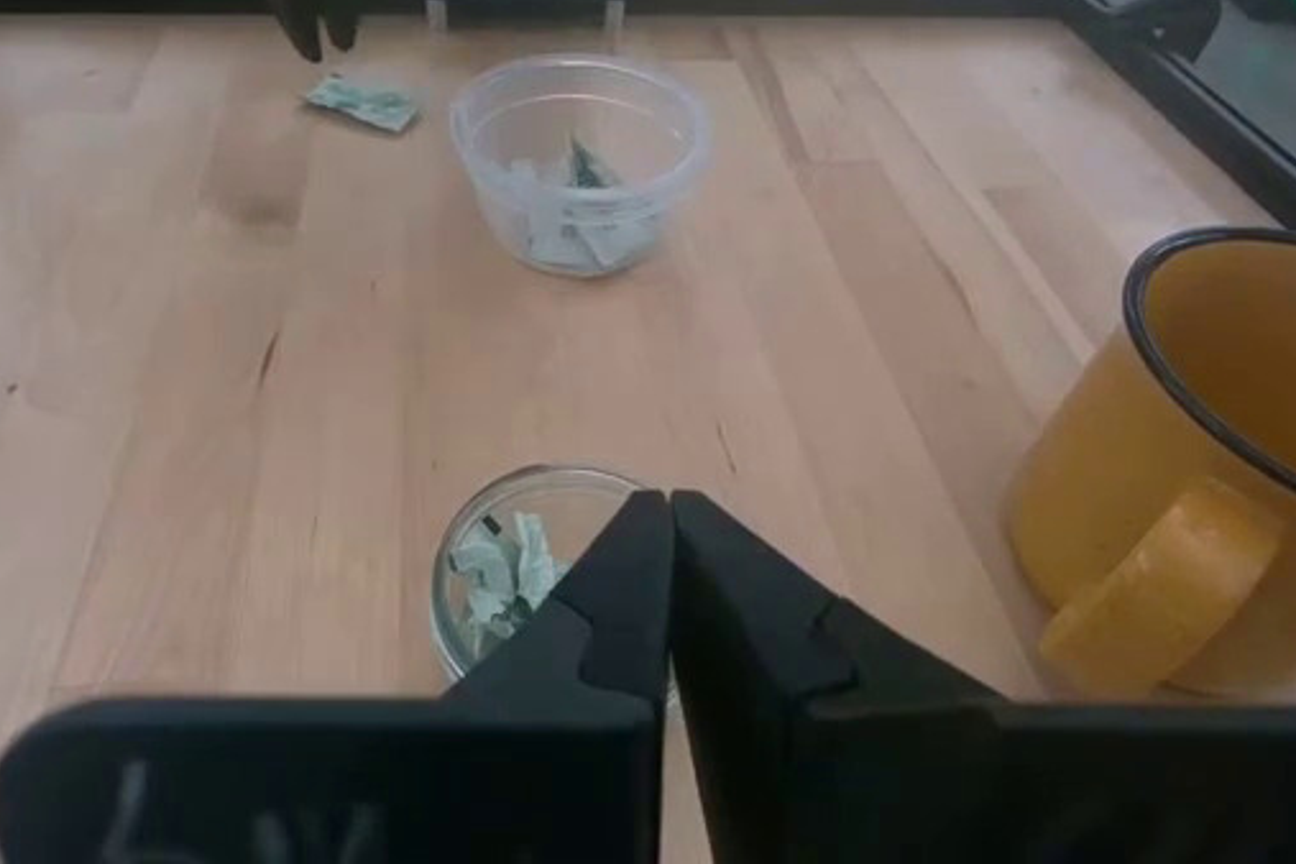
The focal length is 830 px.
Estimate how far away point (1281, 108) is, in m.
2.310
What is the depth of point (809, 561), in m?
0.263
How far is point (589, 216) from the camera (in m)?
0.315
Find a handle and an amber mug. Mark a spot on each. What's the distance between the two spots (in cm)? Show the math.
Handle: pixel (1123, 635), depth ≈ 19.3 cm
Amber mug: pixel (1210, 515), depth ≈ 18.5 cm
Gap in the image plane ≈ 3.3 cm
Depth gap = 19.3 − 18.5 = 0.8 cm
Distance = √(gap in the image plane² + depth gap²) = √(3.3² + 0.8²) = 3.4 cm
